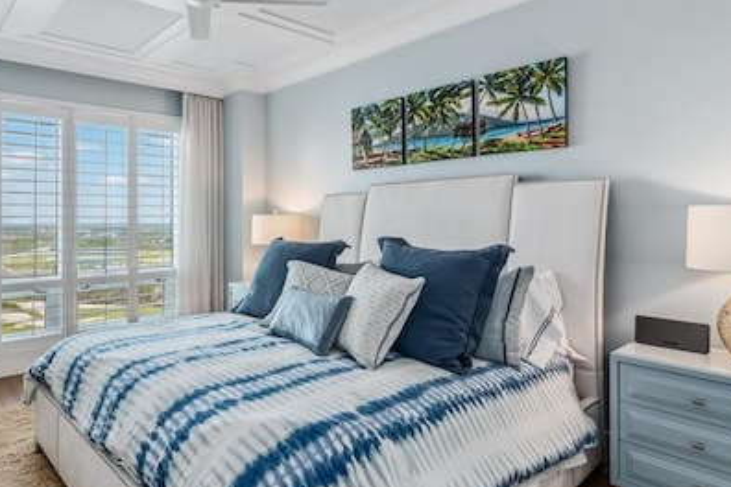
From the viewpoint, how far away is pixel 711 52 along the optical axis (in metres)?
2.51

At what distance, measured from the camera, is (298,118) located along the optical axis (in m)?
4.43

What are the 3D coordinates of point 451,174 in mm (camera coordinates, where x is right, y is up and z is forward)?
(524, 456, 3362)

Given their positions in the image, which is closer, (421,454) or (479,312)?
(421,454)

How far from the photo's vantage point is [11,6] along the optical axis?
2.78m

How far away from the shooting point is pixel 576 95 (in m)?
2.88

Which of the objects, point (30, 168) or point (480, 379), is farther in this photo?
point (30, 168)

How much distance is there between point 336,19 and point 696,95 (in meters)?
2.07

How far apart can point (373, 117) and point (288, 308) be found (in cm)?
184

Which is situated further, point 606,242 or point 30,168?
point 30,168

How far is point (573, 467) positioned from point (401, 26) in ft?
9.19

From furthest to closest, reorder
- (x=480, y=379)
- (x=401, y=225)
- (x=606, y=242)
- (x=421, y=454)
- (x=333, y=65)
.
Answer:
1. (x=333, y=65)
2. (x=401, y=225)
3. (x=606, y=242)
4. (x=480, y=379)
5. (x=421, y=454)

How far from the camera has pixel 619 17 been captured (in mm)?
2726

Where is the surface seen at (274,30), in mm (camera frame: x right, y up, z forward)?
(-673, 1540, 3482)

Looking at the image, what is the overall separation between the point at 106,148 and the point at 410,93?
2649 mm

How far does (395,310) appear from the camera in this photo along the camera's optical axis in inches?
88.0

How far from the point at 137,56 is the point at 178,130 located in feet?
2.87

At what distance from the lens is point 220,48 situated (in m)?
3.81

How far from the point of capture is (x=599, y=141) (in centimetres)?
282

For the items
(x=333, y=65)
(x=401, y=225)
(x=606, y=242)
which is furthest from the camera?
(x=333, y=65)

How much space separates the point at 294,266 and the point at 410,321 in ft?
2.62

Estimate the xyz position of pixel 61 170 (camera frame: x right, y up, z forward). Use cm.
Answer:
(-257, 62, 382)

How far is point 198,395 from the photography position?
1.66 metres
